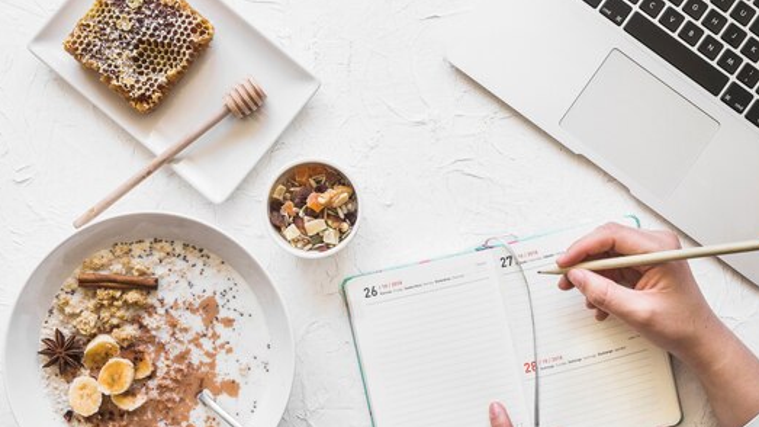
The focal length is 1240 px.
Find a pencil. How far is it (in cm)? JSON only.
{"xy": [678, 254], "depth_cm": 91.8}
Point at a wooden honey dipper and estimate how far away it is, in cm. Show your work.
Location: (230, 105)
Edges: (74, 225), (259, 86)
Apparent size = √((259 − 74)² + (225 − 86)²) = 231 px
Real size ≈ 18.3 cm
Distance = focal length × real size ÷ apparent size = 1240 × 18.3 ÷ 231 = 98.2 cm
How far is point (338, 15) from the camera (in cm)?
102.2
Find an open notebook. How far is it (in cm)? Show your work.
Location: (491, 358)
Edges: (357, 349), (671, 375)
Apparent size = √((671 − 357)² + (375 − 349)²) = 315 px
Real size ≈ 25.6 cm
Distance = focal length × real size ÷ apparent size = 1240 × 25.6 ÷ 315 = 100.8 cm
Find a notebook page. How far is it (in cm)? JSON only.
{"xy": [436, 363], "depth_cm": 101.0}
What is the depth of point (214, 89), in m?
1.009
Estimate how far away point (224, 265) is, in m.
0.988
